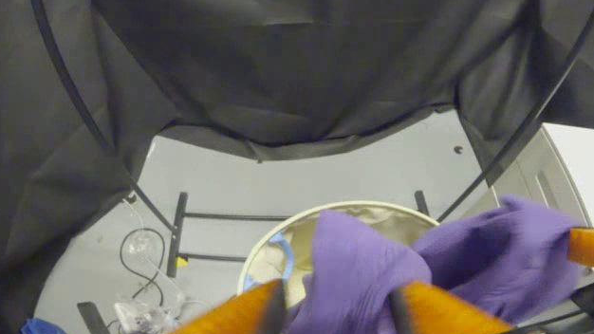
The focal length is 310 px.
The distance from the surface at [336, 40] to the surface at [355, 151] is 51 cm.
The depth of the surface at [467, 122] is 131 cm.
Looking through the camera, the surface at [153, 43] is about 83 cm away.
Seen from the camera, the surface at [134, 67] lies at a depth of 90 cm.
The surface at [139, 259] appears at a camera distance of 83 cm.
